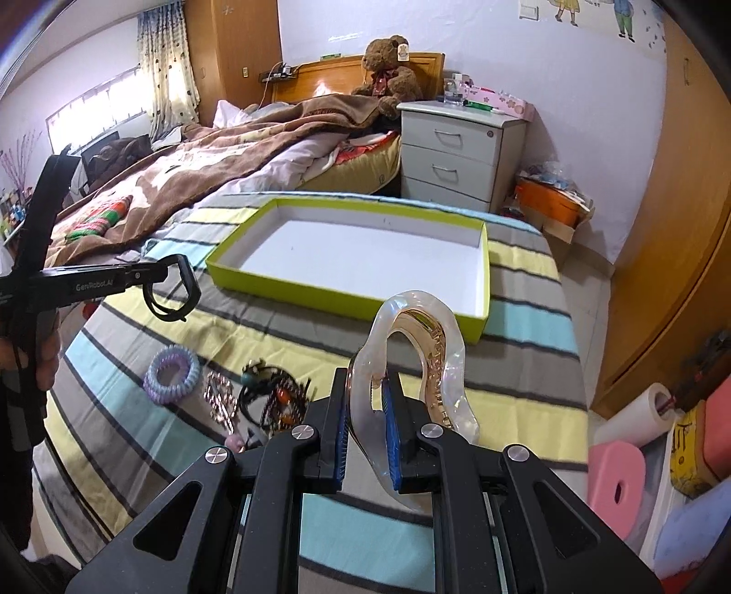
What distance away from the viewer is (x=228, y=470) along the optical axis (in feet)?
0.198

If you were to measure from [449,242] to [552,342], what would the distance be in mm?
166

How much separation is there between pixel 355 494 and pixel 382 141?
112.3cm

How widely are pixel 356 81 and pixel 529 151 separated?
1068mm

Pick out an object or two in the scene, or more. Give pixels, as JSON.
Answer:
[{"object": "shallow lime-green box", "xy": [475, 315]}]

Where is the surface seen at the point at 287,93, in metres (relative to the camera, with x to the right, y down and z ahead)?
(-0.580, -1.624, 1.627)

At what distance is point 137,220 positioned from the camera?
565 millimetres

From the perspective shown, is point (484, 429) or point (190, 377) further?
point (190, 377)

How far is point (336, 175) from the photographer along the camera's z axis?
2.864 feet

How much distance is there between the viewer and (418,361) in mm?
213

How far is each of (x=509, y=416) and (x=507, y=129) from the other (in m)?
0.946

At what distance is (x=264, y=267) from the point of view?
0.976 ft

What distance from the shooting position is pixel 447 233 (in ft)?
1.029

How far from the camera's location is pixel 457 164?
86.4 centimetres

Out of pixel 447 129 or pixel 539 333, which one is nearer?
pixel 539 333

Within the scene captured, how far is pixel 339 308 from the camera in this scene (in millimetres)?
238

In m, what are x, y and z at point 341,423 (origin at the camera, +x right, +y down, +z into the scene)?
(-0.007, 0.037, 0.085)

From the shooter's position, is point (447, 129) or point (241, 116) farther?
point (241, 116)
